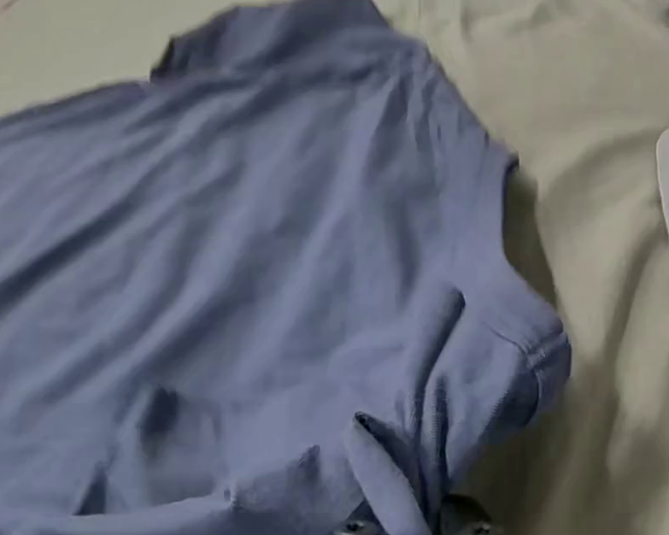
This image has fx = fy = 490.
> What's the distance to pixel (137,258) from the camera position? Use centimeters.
Somewhere near 28.4 centimeters.
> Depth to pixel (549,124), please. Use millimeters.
312 millimeters.
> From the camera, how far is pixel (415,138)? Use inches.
Roughly 12.2 inches from the viewpoint.
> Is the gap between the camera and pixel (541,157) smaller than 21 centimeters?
Nope.
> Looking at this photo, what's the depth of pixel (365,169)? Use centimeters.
The depth is 29.7 centimeters.
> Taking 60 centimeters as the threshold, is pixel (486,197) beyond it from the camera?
Nope.
